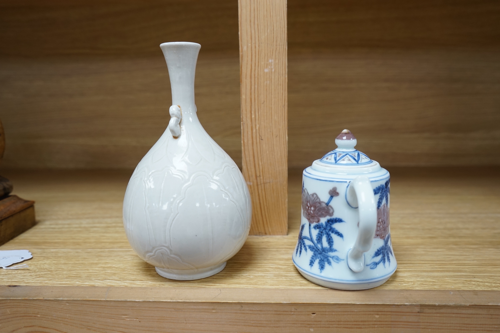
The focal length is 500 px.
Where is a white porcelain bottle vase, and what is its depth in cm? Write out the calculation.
Position in the image: (187, 189)
Endpoints: (181, 42), (189, 279)
Size in the image = sqrt((189 - 181)^2 + (279 - 42)^2) = 237 px
True size: about 24.1 cm
Distance from the camera = focal length * true size / size in the image = 500 * 24.1 / 237 = 50.8 cm
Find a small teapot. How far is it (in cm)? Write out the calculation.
Position in the image: (344, 220)
Endpoints: (344, 129), (346, 289)
Size in the image = sqrt((346 - 344)^2 + (289 - 129)^2) = 160 px
True size: about 16.1 cm
Distance from the camera = focal length * true size / size in the image = 500 * 16.1 / 160 = 50.3 cm
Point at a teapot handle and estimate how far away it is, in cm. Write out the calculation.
Position in the image: (366, 220)
Endpoints: (359, 271), (364, 175)
Size in the image = sqrt((364 - 359)^2 + (271 - 175)^2) = 96 px
True size: about 8.9 cm
Distance from the camera = focal length * true size / size in the image = 500 * 8.9 / 96 = 46.4 cm
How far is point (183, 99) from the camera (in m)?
0.535
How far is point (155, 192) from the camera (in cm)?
50.1
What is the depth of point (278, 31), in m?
0.600
